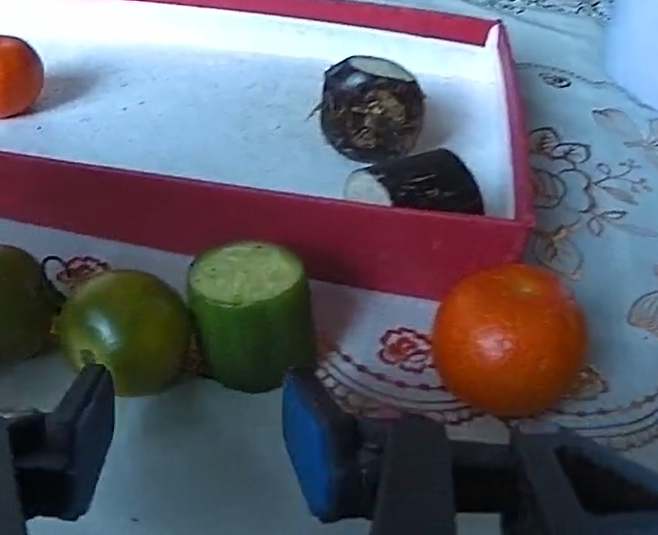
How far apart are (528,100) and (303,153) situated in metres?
0.138

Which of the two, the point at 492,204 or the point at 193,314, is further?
the point at 492,204

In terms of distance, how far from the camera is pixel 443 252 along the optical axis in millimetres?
216

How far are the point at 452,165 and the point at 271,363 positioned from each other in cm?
8.8

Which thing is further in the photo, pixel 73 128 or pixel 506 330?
pixel 73 128

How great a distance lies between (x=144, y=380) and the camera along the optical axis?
0.179 meters

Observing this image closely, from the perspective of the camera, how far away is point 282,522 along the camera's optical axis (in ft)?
0.531

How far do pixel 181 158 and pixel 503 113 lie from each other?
5.61 inches

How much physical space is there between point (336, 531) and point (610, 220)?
0.179 m

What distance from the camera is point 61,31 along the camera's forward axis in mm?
390

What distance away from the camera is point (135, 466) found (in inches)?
6.69

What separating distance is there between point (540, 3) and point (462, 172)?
36.7 cm

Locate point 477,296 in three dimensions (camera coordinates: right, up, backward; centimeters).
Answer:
(4.0, -0.8, -18.9)

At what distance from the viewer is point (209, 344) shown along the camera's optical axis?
0.189m

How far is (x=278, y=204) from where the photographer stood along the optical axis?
21.3cm

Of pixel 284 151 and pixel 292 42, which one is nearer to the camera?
pixel 284 151

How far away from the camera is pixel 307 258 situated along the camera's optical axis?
0.746 feet

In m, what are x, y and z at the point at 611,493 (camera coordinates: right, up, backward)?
(0.035, -0.027, -0.080)

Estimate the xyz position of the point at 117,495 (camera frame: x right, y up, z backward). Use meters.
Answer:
(-0.049, -0.056, -0.162)

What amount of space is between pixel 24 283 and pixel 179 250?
0.199ft

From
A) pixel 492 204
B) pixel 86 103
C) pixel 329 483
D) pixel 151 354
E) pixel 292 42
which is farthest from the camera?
pixel 292 42

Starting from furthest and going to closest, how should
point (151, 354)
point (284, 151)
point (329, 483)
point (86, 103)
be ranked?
point (86, 103) → point (284, 151) → point (151, 354) → point (329, 483)

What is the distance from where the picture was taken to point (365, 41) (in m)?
0.368
